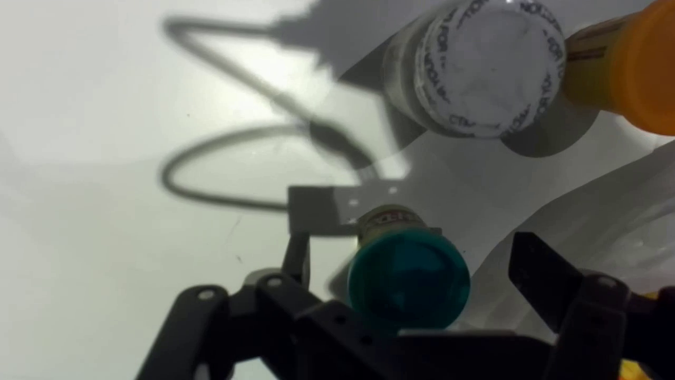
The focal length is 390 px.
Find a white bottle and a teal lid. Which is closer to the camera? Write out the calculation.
White bottle: pixel (491, 68), depth ≈ 10.8 cm
Teal lid: pixel (408, 277), depth ≈ 16.3 cm
Comparison: 10.8 < 16.3
Answer: white bottle
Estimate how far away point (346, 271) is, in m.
0.223
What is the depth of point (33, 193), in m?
0.208
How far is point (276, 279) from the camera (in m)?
0.116
